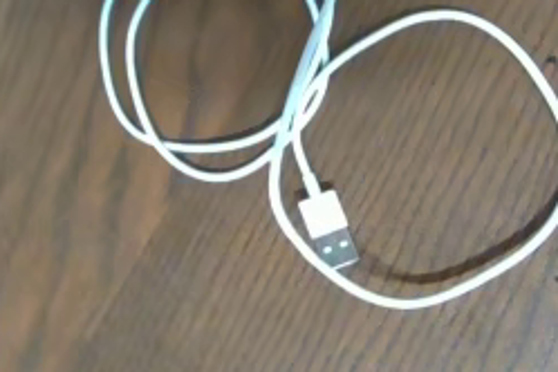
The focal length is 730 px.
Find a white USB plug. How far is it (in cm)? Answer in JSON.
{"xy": [323, 218], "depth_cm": 25.8}
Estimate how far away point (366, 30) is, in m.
0.26
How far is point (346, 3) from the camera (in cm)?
26.3
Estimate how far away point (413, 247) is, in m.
0.25
